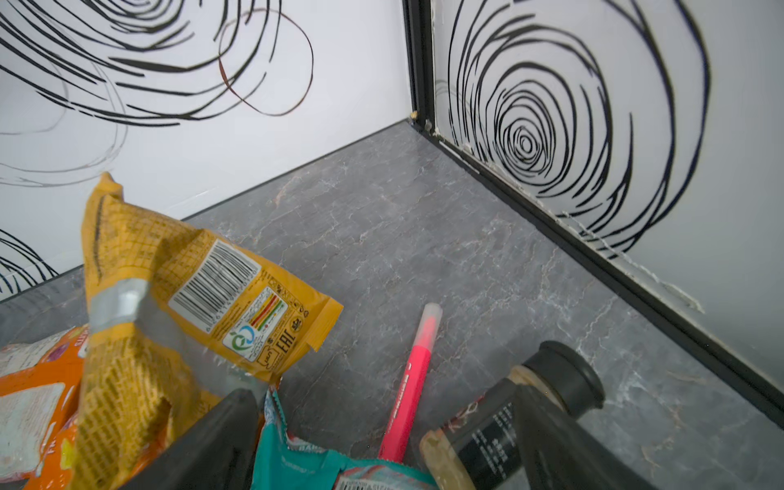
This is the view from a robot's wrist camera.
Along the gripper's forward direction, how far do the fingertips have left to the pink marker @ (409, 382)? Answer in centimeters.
7.1

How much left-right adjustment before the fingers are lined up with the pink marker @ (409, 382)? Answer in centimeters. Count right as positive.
2.1

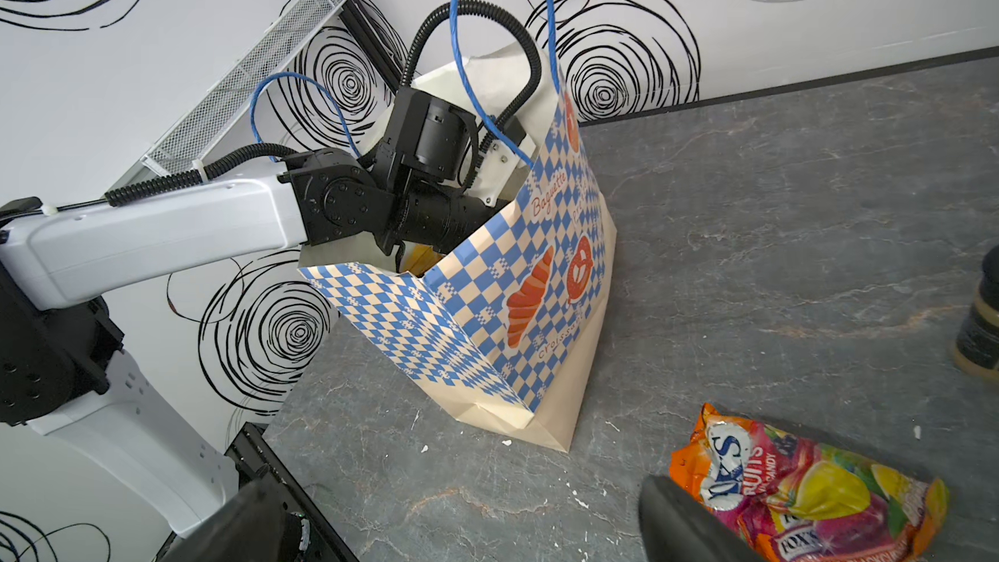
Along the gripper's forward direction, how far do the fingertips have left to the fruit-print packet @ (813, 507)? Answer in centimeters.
8.8

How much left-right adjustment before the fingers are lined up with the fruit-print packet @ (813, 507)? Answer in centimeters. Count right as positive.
22.3

